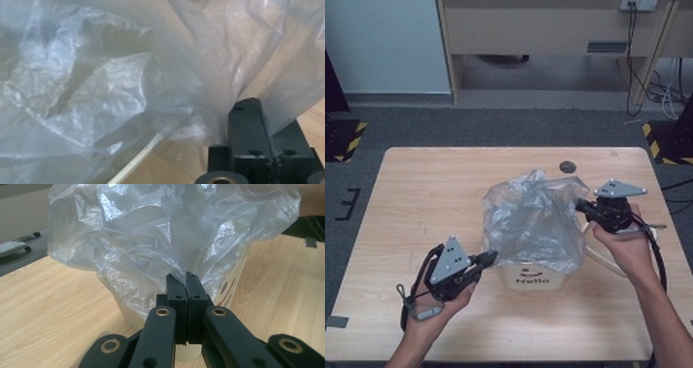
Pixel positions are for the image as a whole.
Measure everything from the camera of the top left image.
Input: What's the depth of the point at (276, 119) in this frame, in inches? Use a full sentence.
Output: Along the camera's viewing axis, the point at (276, 119) is 3.8 in out.
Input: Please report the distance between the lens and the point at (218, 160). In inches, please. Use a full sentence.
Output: The point at (218, 160) sits 3.4 in from the camera.
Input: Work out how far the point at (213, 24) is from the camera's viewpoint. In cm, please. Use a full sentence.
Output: Along the camera's viewing axis, the point at (213, 24) is 11.1 cm out.
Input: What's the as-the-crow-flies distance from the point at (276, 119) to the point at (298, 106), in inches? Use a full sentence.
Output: The vector from the point at (276, 119) to the point at (298, 106) has a length of 0.4 in.
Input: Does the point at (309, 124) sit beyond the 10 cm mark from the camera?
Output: yes
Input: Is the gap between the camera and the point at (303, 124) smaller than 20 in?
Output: yes
